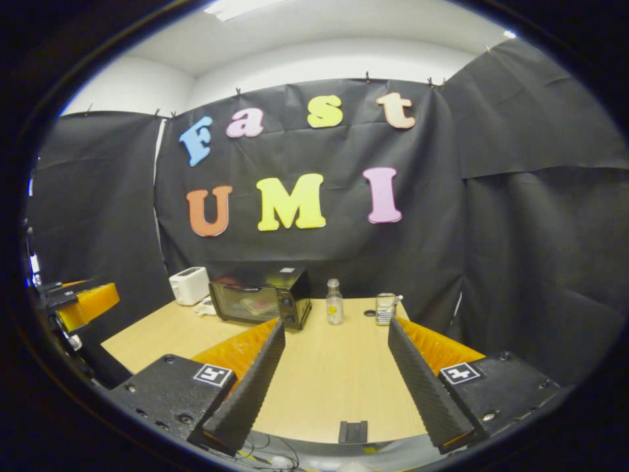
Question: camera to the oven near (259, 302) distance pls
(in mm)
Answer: Roughly 708 mm

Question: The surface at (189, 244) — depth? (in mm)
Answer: Roughly 1108 mm

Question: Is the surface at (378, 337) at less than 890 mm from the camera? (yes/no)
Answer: Yes

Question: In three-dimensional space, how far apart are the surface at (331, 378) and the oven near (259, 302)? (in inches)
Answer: Roughly 15.6 in

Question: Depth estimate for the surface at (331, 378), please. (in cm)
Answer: Roughly 43.1 cm

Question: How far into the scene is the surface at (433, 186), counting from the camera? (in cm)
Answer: Roughly 93.3 cm

